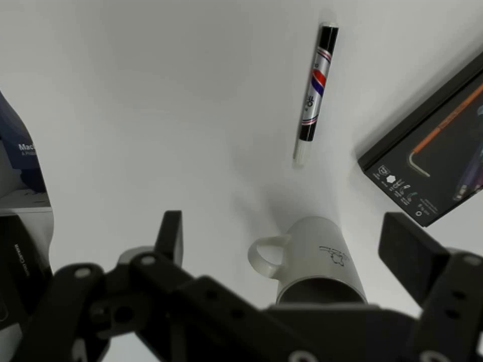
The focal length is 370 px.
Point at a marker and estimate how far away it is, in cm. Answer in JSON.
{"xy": [327, 35], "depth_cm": 35.2}
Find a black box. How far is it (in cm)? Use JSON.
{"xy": [462, 140], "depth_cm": 34.5}
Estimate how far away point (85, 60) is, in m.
0.422
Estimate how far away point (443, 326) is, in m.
0.080
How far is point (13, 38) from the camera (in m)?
0.430
